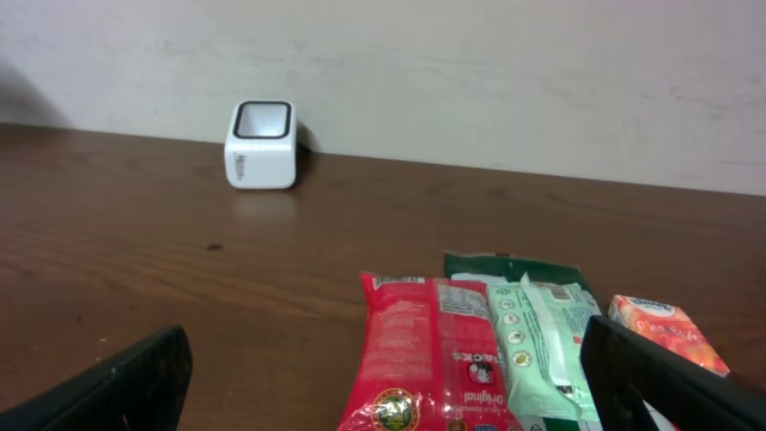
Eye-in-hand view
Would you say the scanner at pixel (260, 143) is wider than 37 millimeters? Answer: yes
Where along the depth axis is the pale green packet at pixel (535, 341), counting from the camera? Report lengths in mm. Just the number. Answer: 270
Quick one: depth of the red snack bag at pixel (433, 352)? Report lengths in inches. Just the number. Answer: 10.0
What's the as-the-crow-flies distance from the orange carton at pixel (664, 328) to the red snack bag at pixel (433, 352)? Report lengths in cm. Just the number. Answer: 17.9
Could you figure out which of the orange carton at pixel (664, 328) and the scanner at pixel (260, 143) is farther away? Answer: scanner
